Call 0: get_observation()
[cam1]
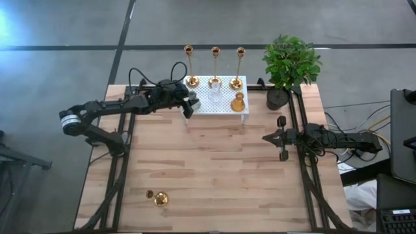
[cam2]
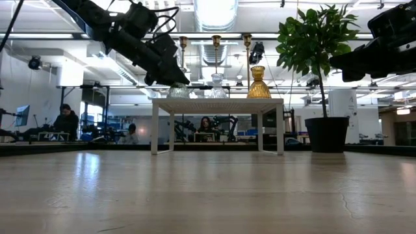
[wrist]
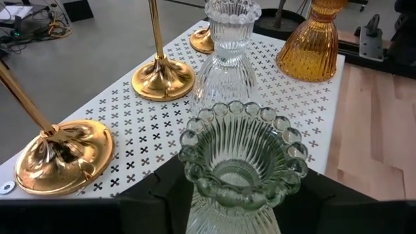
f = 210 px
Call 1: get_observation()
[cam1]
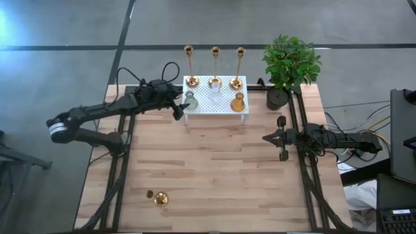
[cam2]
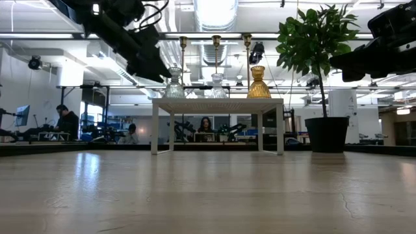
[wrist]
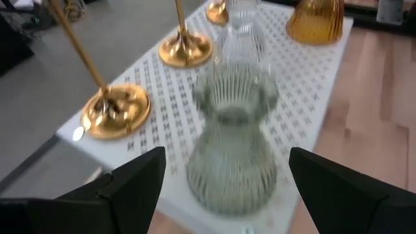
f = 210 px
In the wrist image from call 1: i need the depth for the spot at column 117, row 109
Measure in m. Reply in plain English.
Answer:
It's 0.191 m away.
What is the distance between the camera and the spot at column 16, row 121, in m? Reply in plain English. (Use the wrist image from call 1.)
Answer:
Roughly 1.557 m from the viewpoint.
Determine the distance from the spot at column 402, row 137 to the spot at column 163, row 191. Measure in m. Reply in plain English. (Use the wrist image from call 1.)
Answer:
I'd say 0.378 m.
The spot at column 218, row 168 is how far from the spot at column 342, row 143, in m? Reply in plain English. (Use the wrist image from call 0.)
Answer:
0.333 m
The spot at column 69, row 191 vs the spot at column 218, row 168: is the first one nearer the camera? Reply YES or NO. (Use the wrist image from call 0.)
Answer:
NO.
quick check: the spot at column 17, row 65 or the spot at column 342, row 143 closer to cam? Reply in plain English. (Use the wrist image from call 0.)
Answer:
The spot at column 342, row 143 is nearer.
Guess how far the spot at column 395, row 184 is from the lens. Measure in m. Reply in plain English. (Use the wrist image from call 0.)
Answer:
It's 0.299 m away.
